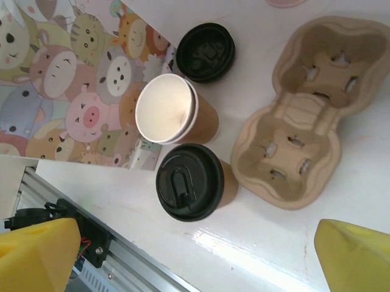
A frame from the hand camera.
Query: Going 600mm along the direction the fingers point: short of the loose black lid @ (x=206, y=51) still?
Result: no
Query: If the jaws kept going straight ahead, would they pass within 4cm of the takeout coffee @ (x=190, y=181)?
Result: no
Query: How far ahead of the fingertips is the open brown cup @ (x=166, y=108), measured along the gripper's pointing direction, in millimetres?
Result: 266mm
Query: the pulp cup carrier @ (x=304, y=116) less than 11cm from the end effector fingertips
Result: no
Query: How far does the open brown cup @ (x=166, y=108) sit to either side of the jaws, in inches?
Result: left by 2in
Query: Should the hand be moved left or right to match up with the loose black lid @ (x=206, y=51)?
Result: right
